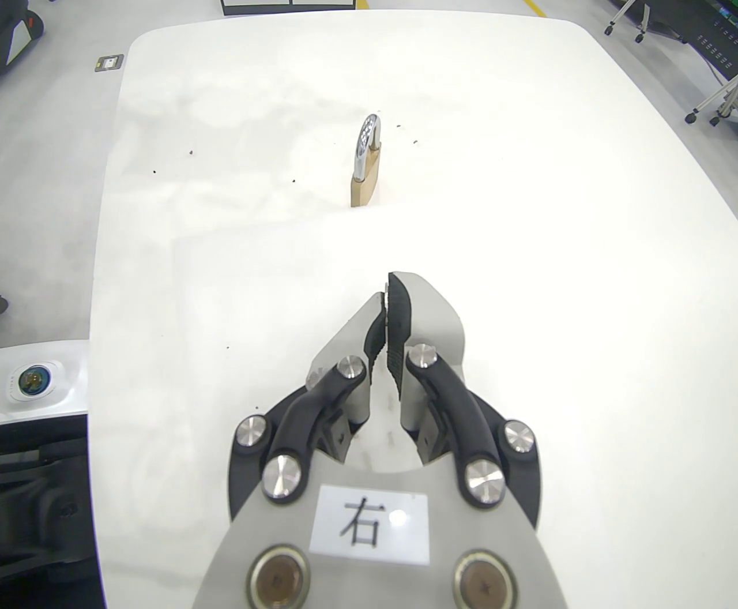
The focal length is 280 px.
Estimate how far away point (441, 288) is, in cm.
19.1
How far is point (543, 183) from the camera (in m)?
0.240
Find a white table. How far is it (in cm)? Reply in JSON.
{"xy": [519, 173], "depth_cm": 24.1}
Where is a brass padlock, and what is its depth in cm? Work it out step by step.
Pixel: (365, 173)
Opposite edges: (360, 206), (374, 113)
Size in the image = √((374 - 360)² + (206 - 113)²) = 94 px
True size ≈ 6.0 cm
Distance from the camera = focal length · true size / size in the image = 280 · 6.0 / 94 = 17.9 cm
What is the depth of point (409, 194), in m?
0.220
